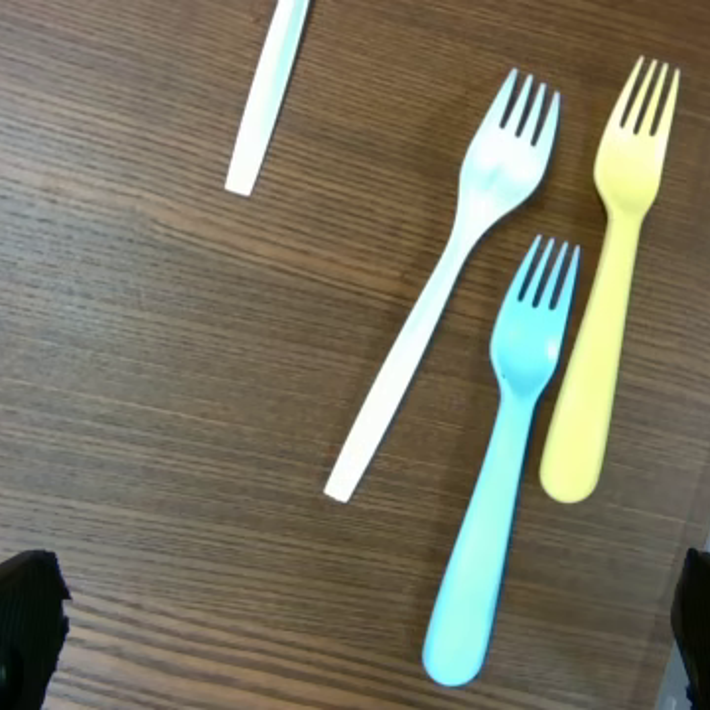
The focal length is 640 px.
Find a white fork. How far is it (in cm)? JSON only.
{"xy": [509, 150], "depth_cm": 22.0}
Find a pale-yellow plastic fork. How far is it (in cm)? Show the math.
Pixel: (636, 137)
Edges: (561, 502), (650, 61)
Apparent size = √((650 − 561)² + (502 − 61)²) = 450 px
Real size ≈ 16.7 cm
Distance from the camera = focal length × real size ÷ apparent size = 640 × 16.7 ÷ 450 = 23.8 cm
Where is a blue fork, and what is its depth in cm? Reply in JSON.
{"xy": [531, 326], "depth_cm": 22.8}
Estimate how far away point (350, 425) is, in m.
0.224
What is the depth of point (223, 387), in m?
0.219
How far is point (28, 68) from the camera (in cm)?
21.4
